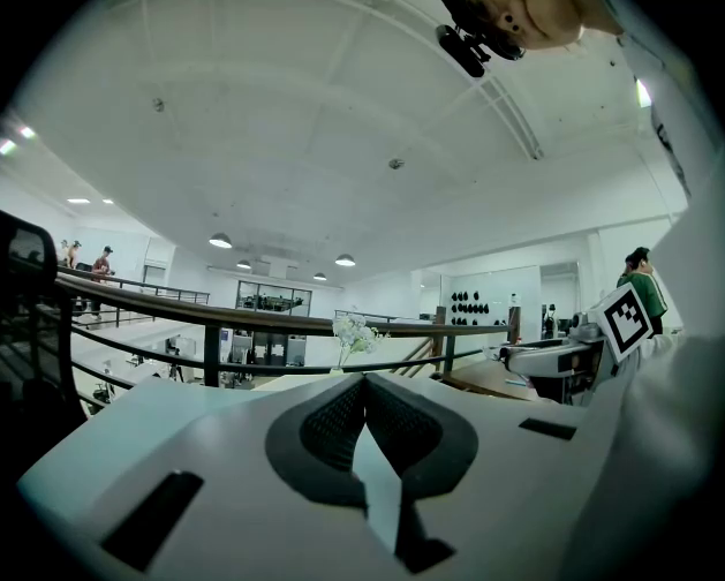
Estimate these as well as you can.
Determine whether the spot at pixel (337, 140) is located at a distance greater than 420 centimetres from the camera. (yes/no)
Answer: No
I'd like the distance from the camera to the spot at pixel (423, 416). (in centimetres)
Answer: 6.2 centimetres
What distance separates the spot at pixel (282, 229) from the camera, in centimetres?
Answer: 445.1 centimetres
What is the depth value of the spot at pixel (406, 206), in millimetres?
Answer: 3524 millimetres
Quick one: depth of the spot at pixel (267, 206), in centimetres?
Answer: 351.3 centimetres
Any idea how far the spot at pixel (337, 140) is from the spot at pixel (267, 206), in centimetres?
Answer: 230.7 centimetres
